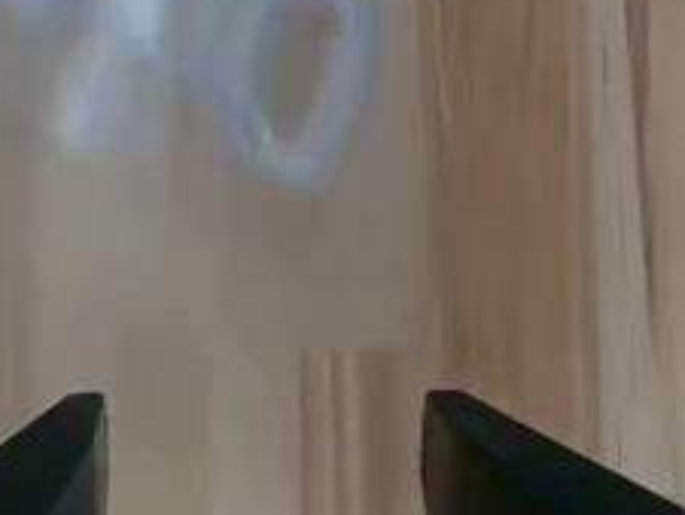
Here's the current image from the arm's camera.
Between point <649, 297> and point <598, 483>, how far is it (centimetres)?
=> 14 cm
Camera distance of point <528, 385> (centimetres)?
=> 21 cm
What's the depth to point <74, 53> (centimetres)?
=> 20 cm
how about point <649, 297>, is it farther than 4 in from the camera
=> yep
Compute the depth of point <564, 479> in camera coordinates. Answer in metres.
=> 0.09 m
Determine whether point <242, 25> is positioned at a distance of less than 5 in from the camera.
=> nope
